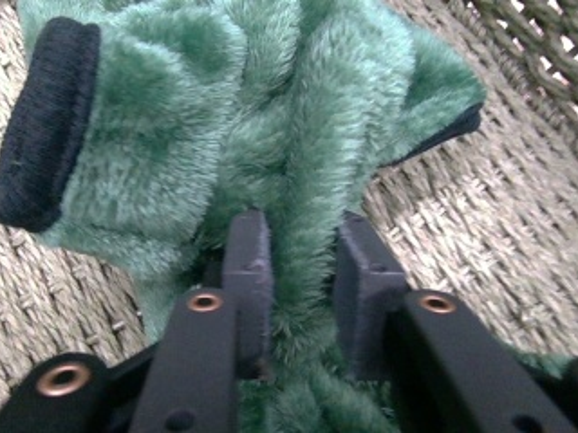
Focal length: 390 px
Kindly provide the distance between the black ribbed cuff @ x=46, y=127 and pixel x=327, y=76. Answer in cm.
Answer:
6.6cm
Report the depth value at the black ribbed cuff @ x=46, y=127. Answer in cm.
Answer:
8.5cm
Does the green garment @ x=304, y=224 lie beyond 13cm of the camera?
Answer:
No
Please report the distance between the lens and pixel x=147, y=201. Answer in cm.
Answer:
9.4cm
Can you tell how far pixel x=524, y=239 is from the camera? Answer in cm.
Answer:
15.6cm
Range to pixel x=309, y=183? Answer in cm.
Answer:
9.6cm
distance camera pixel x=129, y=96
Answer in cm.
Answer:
9.0cm
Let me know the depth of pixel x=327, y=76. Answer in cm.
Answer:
9.3cm
